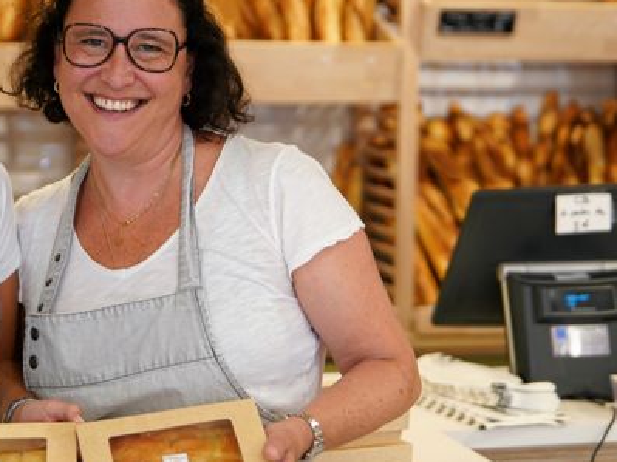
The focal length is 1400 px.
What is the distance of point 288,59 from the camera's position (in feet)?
11.5

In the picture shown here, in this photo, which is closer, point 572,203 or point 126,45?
point 126,45

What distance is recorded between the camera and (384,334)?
172cm

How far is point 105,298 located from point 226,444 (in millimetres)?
315

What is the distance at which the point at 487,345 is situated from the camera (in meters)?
3.66

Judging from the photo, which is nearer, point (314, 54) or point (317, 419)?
point (317, 419)

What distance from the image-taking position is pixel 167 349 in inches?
66.7

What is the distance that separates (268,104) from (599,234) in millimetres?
1435

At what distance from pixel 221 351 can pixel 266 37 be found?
199 centimetres

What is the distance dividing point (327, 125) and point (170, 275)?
2335mm

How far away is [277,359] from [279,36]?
1987 millimetres

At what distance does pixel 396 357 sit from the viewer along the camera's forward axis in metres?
1.72

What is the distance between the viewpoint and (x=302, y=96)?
3519mm

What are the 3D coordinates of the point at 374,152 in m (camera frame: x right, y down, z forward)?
(0.18, -0.22, 3.85)

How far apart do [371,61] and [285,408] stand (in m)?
1.95

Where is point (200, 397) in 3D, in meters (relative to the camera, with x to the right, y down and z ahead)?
(-0.13, 0.20, 1.70)

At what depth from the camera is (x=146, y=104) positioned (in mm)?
1710

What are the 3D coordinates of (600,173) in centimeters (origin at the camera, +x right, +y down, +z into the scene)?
(81, -16, 394)

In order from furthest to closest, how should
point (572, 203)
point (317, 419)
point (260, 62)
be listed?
point (260, 62) → point (572, 203) → point (317, 419)

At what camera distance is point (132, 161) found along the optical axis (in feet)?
5.77

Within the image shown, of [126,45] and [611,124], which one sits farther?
[611,124]

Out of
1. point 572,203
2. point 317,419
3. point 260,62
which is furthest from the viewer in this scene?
point 260,62

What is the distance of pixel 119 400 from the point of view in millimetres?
1716
